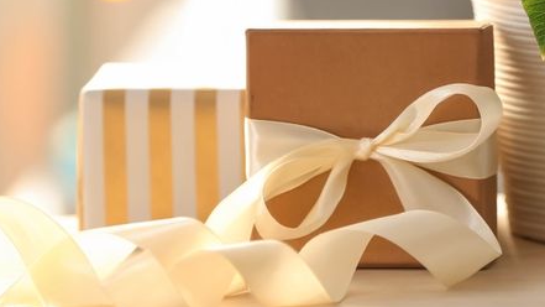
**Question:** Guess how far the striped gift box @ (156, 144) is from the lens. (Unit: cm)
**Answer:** 115.8

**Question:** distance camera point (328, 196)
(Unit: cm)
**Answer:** 111.5

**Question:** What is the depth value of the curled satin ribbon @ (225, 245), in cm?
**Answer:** 107.8

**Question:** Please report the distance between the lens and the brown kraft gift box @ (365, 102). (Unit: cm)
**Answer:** 112.9

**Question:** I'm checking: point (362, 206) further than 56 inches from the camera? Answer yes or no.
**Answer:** No.

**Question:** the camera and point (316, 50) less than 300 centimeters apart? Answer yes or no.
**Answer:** Yes.

